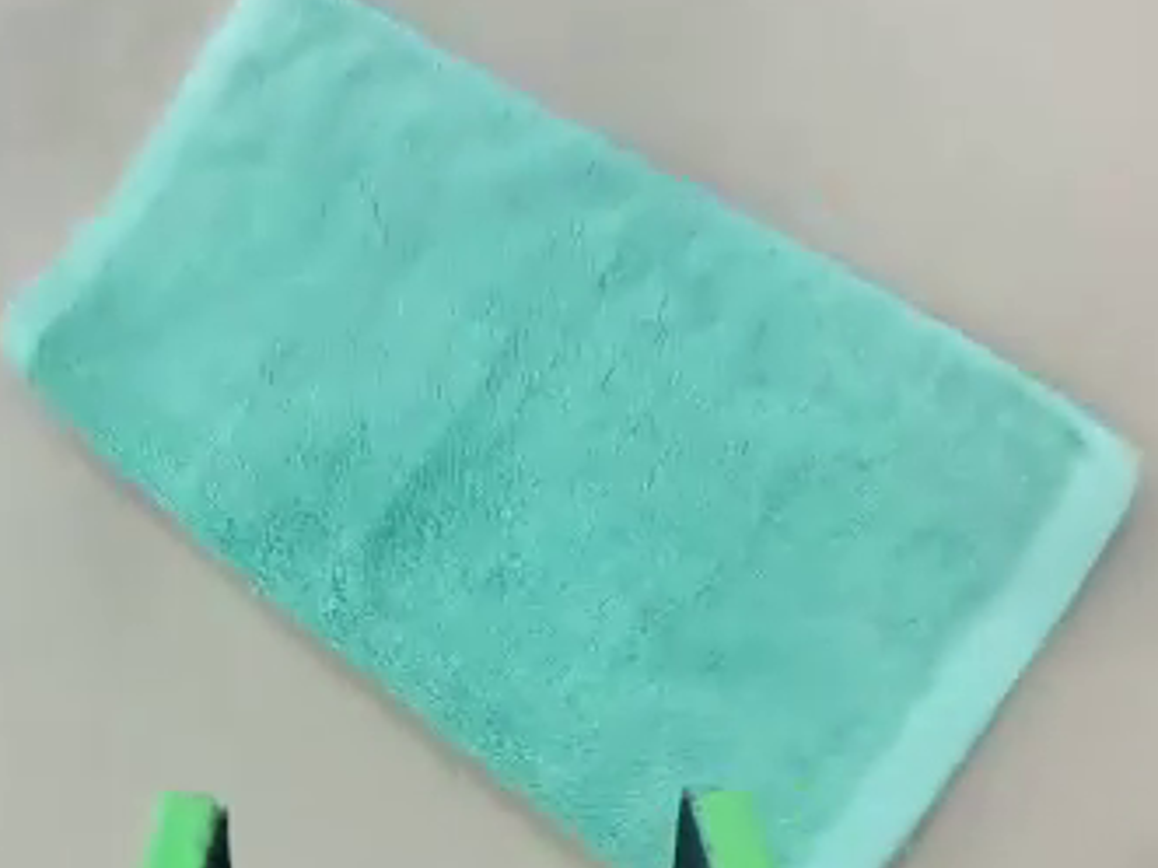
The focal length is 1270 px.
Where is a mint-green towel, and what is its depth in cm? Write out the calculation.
Position in the image: (655, 502)
Edge pixels: (384, 684), (714, 202)
Size in the image = sqrt((714 - 384)**2 + (684 - 202)**2) = 584 px
Actual size ~ 17.3 cm
Depth = focal length * actual size / size in the image = 1270 * 17.3 / 584 = 37.6 cm
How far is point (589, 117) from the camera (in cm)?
38.1
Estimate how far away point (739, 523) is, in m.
0.344
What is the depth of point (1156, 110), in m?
0.308
